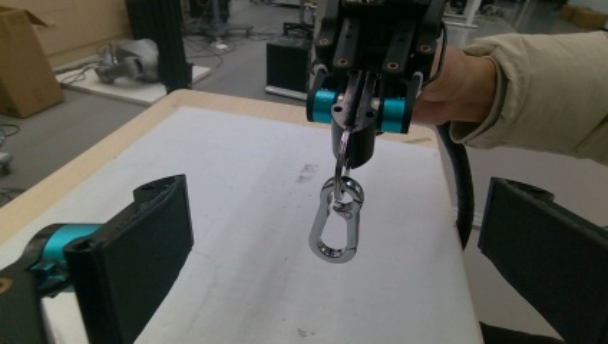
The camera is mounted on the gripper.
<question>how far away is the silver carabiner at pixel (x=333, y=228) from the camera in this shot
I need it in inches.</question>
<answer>The depth is 15.4 in.</answer>
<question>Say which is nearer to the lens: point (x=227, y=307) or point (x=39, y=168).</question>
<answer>Point (x=227, y=307) is the nearer one.</answer>
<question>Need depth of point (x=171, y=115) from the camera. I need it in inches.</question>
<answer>The depth is 23.4 in.</answer>
